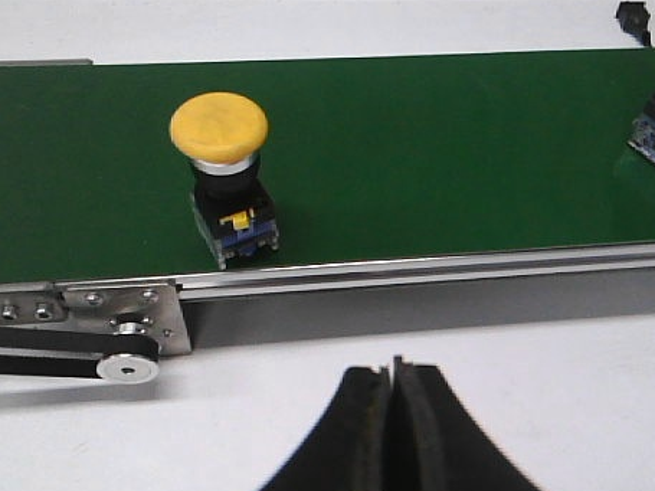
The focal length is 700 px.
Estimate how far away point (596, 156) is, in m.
0.39
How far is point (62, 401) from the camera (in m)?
0.36
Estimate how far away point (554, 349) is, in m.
0.40
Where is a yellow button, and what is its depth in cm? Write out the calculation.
Pixel: (215, 127)
Endpoints: (170, 128), (267, 128)
Apparent size = 267 - 170 = 97 px
Actual size ~ 3.7 cm
Distance from the camera = focal length * actual size / apparent size = 700 * 3.7 / 97 = 26.7 cm
